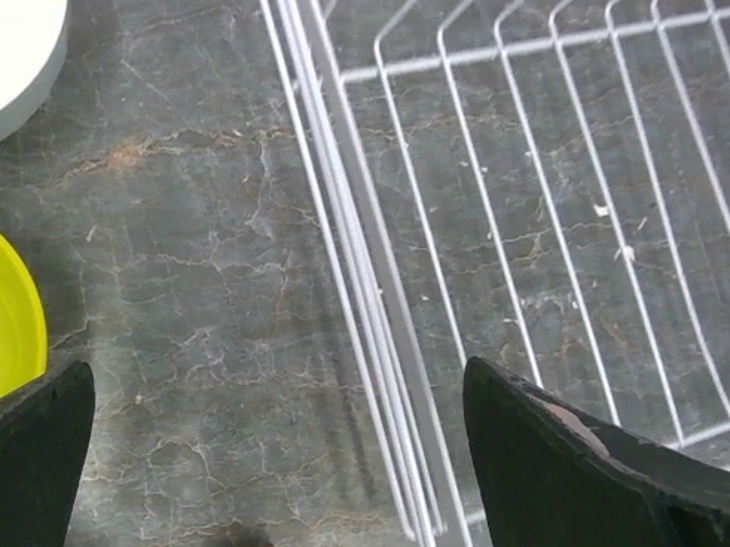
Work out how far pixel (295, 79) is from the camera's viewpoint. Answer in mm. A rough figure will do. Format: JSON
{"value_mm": 301}
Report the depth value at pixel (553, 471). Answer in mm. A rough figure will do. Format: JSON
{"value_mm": 103}
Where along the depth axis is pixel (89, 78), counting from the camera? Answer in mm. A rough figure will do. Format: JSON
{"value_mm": 272}
